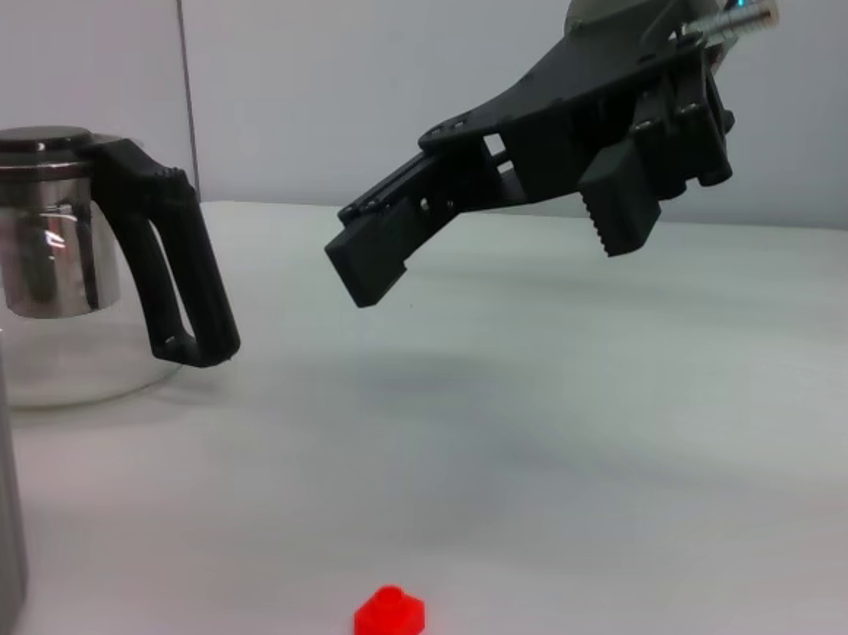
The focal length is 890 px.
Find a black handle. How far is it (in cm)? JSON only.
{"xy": [135, 189], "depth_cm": 39.0}
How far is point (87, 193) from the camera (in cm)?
40.7
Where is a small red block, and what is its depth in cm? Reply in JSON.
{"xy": [391, 616], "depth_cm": 26.7}
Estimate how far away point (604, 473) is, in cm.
36.4
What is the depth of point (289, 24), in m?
0.79
